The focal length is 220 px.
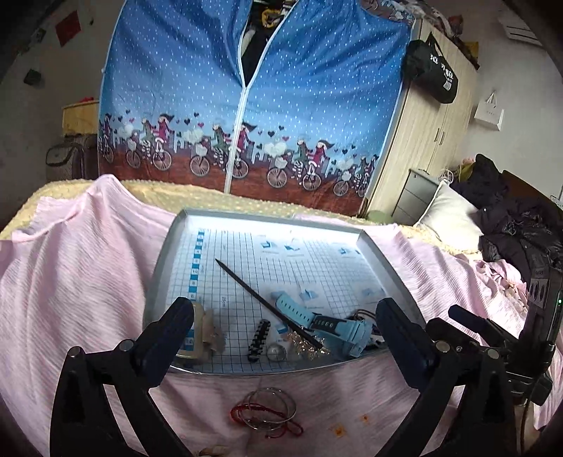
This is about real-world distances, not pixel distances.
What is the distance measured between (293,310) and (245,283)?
0.07m

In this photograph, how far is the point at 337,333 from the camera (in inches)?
7.92

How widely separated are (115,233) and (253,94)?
0.81 metres

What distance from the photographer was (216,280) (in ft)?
0.86

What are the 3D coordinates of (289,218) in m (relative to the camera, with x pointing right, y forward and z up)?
(0.011, 0.382, 0.032)

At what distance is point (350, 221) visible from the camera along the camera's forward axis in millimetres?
534

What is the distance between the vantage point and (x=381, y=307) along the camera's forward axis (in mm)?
99

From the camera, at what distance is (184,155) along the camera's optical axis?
86.5 cm

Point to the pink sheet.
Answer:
(81,274)

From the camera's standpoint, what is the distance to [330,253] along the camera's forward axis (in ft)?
1.24

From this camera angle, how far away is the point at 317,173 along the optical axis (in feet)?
3.34

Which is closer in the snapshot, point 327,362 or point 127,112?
point 327,362

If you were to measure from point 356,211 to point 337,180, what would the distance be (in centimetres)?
27.7

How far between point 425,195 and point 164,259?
4.228 ft

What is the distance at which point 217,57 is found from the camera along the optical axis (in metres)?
0.64

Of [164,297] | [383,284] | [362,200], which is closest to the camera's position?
[164,297]

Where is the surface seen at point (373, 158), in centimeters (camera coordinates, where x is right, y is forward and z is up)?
(50.0, 106.6, 43.4)

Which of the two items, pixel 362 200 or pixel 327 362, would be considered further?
pixel 362 200
